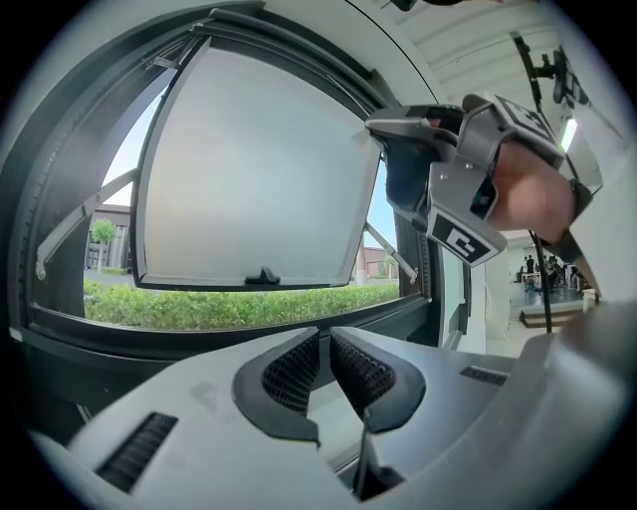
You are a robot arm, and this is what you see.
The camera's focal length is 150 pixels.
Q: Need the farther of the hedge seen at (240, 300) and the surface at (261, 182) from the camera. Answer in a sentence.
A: For the hedge seen at (240, 300) versus the surface at (261, 182), the deeper object is the hedge seen at (240, 300).
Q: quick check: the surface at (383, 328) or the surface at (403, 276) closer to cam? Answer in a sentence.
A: The nearer to the camera, of the surface at (383, 328) and the surface at (403, 276), is the surface at (383, 328).
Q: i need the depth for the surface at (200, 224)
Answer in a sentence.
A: Relative to the camera, the surface at (200, 224) sits at a depth of 34.3 cm.
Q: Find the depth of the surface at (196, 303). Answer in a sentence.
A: Relative to the camera, the surface at (196, 303) sits at a depth of 90.0 cm.
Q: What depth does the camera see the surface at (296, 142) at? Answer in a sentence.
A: The surface at (296, 142) lies at roughly 43.3 cm from the camera.
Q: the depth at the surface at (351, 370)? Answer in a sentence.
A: From where the picture was taken, the surface at (351, 370) is about 7.6 cm away.
